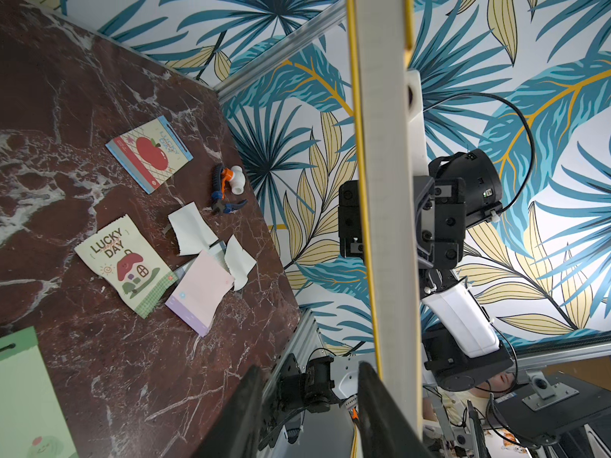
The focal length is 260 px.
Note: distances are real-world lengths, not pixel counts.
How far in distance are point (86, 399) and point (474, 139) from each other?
0.88m

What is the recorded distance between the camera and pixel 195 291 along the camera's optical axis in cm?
46.2

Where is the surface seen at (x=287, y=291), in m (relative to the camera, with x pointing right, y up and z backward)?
(-0.054, -0.181, -0.803)

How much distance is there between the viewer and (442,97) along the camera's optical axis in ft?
2.19

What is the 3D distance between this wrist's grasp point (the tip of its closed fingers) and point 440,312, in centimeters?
32.6

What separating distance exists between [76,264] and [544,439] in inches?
37.03

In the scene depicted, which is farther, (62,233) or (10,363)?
(62,233)

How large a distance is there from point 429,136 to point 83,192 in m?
0.75

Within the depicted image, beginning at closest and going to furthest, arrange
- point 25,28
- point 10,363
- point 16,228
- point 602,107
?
point 10,363 → point 16,228 → point 25,28 → point 602,107

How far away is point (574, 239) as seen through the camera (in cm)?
63.3

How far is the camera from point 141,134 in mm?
460

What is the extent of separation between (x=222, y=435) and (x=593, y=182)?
0.90 meters

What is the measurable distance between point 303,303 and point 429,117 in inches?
26.30

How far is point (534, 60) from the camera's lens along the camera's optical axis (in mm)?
594

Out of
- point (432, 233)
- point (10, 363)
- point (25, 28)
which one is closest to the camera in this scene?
point (432, 233)

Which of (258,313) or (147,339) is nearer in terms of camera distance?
(147,339)

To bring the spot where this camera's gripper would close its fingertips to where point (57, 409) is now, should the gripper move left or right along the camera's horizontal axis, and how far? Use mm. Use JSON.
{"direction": "left", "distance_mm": 248}

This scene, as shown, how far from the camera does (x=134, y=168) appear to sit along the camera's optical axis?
428 mm

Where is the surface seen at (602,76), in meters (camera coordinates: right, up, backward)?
(0.666, 0.321, -0.562)

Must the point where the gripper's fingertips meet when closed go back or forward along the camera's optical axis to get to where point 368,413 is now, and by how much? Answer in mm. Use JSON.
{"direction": "back", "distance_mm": 18}

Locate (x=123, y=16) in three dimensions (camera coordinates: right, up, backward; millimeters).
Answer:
(-343, 375, -486)

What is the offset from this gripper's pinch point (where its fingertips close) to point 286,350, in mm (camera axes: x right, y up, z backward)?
(-51, -255, -595)

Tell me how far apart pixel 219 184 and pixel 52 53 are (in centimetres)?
32.3

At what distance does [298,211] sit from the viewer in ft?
2.78

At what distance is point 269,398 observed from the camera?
560mm

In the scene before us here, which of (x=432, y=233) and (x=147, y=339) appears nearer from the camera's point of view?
(x=432, y=233)

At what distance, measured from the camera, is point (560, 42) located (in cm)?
57.5
